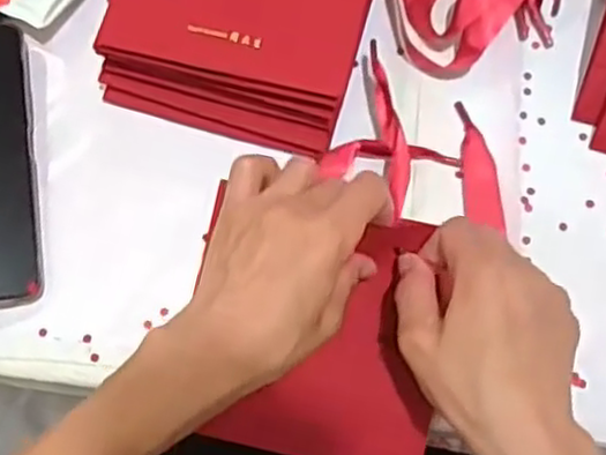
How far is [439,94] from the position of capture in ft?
1.557

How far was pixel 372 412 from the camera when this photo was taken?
1.396 ft

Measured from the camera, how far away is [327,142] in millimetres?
448

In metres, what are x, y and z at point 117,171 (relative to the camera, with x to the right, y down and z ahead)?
(-0.116, -0.035, 0.477)

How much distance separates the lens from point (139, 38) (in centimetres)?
42.4

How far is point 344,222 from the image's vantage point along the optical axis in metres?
0.366

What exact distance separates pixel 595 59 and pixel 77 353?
0.345 m

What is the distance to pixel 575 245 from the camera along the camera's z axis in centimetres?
45.6

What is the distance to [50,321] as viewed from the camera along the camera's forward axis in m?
0.438

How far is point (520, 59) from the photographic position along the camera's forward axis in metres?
0.483

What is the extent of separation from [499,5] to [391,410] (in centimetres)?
24.1

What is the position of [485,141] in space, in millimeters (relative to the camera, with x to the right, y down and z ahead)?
(108, -52, 465)

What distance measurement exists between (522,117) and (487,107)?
0.021m

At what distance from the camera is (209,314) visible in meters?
0.356

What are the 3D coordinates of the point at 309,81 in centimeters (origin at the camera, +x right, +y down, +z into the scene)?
(0.3, -8.2, 43.1)

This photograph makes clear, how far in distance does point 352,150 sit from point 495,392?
0.160 m
